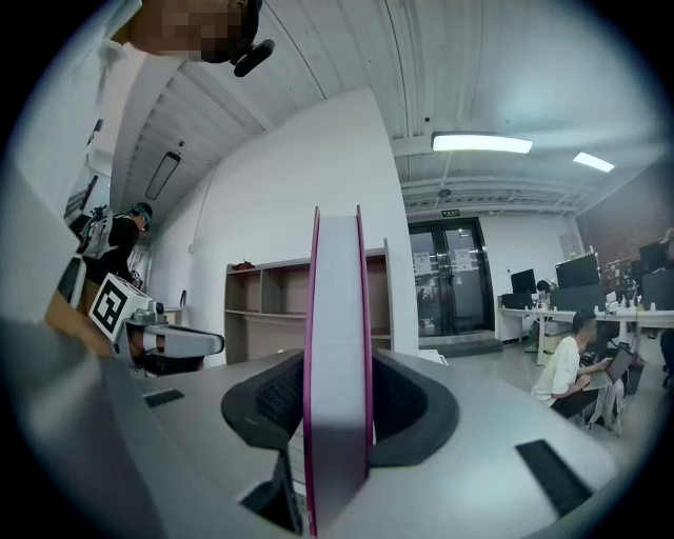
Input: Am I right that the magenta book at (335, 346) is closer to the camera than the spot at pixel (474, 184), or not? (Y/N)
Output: Y
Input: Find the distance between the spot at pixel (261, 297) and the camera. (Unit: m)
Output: 0.689m
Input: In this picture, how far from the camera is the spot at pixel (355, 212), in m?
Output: 0.735m
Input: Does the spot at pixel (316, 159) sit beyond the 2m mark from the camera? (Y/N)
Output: N
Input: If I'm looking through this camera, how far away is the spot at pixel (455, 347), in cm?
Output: 249.5cm
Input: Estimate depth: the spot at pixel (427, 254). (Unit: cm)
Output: 308.2cm
